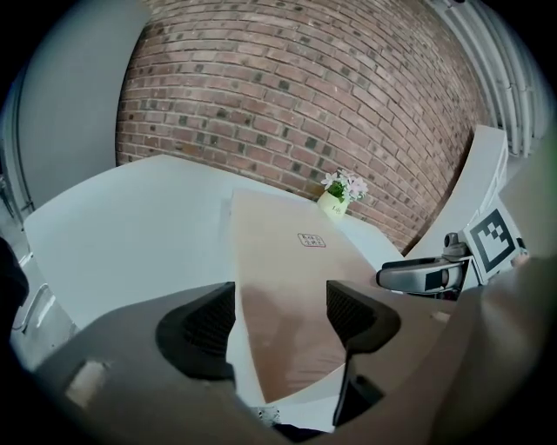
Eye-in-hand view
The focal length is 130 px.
<question>What's the z-distance of pixel (306, 189) from the camera in cm?</question>
<answer>Roughly 59.0cm.</answer>
<question>Need the farther of pixel (376, 206) and pixel (250, 243) from the camera.</question>
<answer>The more distant is pixel (376, 206).</answer>
<question>How far does pixel (234, 171) lie from the point of view of this shot in cm?</question>
<answer>I'd say 53.2cm.</answer>
<question>Say the depth of pixel (296, 127). (in cm)</question>
<answer>44.6cm, roughly.</answer>
<question>Could you estimate how much farther pixel (198, 251) is from the camera than pixel (265, 281) in cm?</question>
<answer>Close to 7.1cm.</answer>
